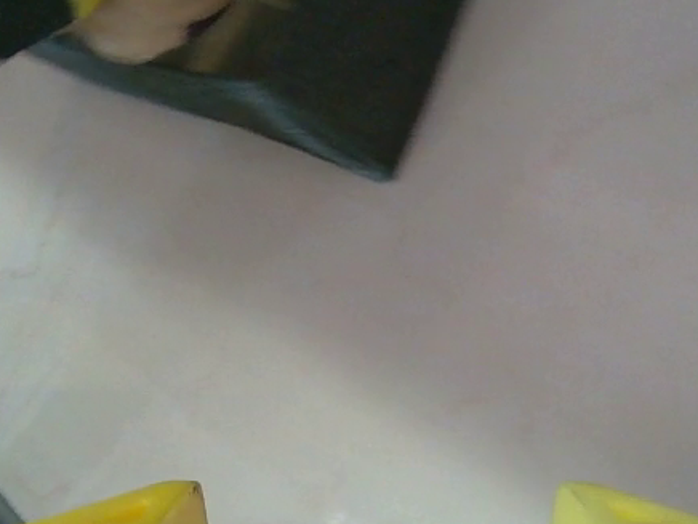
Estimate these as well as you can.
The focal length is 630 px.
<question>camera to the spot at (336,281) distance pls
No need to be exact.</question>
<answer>approximately 0.33 meters</answer>
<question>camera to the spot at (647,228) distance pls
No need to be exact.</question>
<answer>approximately 0.25 meters</answer>
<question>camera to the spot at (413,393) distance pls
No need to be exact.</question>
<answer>approximately 0.30 meters</answer>
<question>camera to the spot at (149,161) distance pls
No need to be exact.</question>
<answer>approximately 0.44 meters</answer>
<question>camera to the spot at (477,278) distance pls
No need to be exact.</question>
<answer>approximately 0.29 meters</answer>
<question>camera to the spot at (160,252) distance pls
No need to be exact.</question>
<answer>approximately 0.41 meters</answer>
